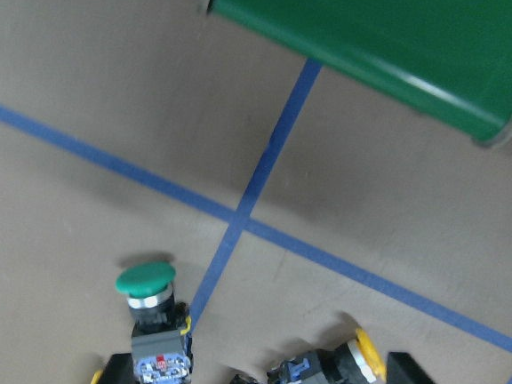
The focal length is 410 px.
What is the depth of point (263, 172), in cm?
26.7
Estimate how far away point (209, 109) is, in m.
0.260
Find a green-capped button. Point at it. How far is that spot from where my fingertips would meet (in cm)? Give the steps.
Where the fingertips would meet: at (261, 358), depth ≈ 16.0 cm
Green-capped button: at (143, 280), depth ≈ 27.2 cm
Forward = object depth − fingertip depth = 27.2 − 16.0 = 11.2 cm
Right of the fingertips ≈ -7.0 cm
Down from the fingertips ≈ -1.1 cm
Straight-line distance = √(forward² + right² + down²) = √(11.2² + (-7.0)² + (-1.1)²) = 13.3 cm
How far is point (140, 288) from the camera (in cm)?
26.9
